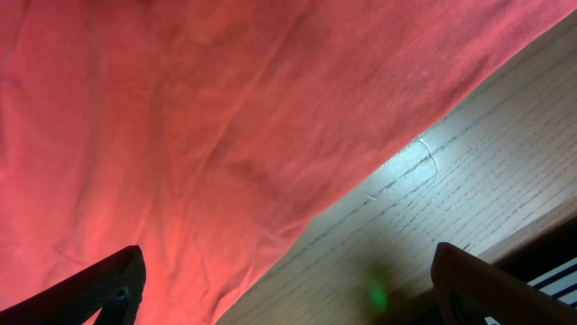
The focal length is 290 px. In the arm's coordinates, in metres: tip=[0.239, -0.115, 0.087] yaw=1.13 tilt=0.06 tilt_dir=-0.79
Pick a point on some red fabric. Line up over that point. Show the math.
Red fabric: pixel (203, 114)
Going straight down, the gripper lands at: (290, 143)
Error right in the image ≈ -0.051 m
Error up in the image ≈ 0.018 m
Image right, in the arm's axes = (cos(yaw), sin(yaw)) = (cos(1.13), sin(1.13)) = (0.427, 0.904)
Image up, in the arm's axes = (-sin(yaw), cos(yaw)) = (-0.904, 0.427)
Move = error right * image right + error up * image up = -0.051 * (0.427, 0.904) + 0.018 * (-0.904, 0.427) = (-0.038, -0.038) m
Goal = tip + move = (0.239, -0.115) + (-0.038, -0.038) = (0.201, -0.153) m
Length of the move = sqrt((-0.038)^2 + (-0.038)^2) = 0.054 m
Lined up before the move (within 0.02 m)? 0.054 >= 0.02, so no
